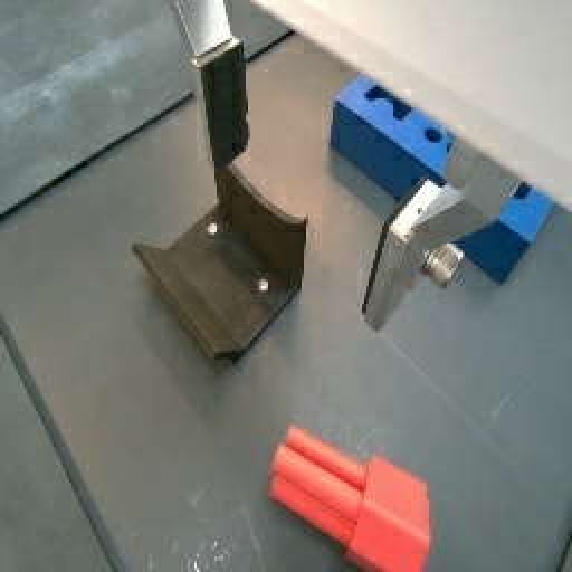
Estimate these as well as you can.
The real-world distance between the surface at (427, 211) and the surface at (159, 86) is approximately 44.1 centimeters.
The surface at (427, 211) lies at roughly 10.2 centimeters from the camera.
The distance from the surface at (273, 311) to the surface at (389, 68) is 25.8 centimeters.
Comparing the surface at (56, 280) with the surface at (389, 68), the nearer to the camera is the surface at (389, 68).
